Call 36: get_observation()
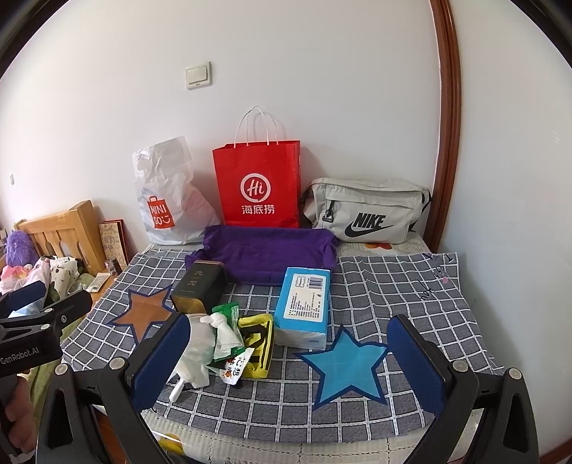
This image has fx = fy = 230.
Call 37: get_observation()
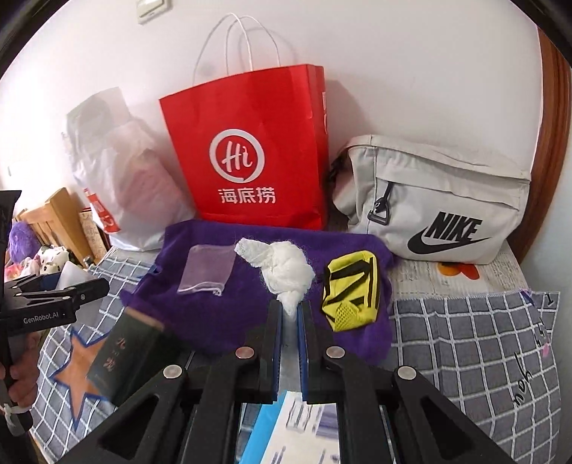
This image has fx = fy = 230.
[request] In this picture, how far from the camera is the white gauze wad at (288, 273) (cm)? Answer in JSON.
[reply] {"estimate_cm": 12.2}
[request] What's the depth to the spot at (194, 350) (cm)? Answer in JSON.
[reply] {"estimate_cm": 24.0}
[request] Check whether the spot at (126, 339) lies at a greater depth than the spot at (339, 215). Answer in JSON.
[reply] {"estimate": false}
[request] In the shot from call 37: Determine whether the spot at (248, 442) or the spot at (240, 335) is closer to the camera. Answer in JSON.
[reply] {"estimate": "spot at (248, 442)"}
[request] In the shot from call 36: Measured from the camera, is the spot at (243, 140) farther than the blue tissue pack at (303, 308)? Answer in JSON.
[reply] {"estimate": true}
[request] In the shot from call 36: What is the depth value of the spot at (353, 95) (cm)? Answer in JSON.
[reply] {"estimate_cm": 59.5}
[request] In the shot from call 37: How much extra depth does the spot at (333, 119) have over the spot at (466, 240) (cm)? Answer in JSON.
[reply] {"estimate_cm": 9.3}
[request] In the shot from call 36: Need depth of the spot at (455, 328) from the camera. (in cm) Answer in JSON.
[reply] {"estimate_cm": 34.4}
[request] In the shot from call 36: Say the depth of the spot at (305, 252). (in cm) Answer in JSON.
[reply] {"estimate_cm": 60.9}
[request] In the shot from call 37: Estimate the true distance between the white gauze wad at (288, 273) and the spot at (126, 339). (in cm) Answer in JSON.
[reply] {"estimate_cm": 22.6}
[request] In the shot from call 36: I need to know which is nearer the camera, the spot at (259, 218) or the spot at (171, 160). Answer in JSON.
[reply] {"estimate": "spot at (171, 160)"}
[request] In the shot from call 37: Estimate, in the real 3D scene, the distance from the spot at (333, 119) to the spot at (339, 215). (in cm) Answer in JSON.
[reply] {"estimate_cm": 17.0}
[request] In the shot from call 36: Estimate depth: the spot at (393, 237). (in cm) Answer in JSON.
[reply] {"estimate_cm": 63.2}
